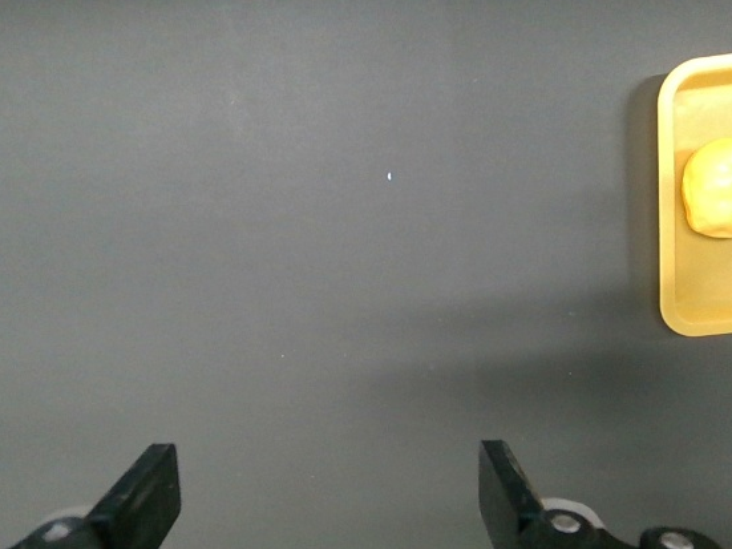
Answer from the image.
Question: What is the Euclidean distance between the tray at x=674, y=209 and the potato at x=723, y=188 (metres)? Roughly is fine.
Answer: 0.04m

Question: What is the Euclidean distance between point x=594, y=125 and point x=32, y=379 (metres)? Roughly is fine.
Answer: 0.65m

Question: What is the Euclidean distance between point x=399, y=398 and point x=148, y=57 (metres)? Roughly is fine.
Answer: 0.43m

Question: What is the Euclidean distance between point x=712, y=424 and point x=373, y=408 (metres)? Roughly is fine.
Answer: 0.37m

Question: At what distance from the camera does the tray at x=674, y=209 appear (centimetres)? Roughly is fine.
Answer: 50cm

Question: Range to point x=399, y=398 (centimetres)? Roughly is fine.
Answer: 55cm

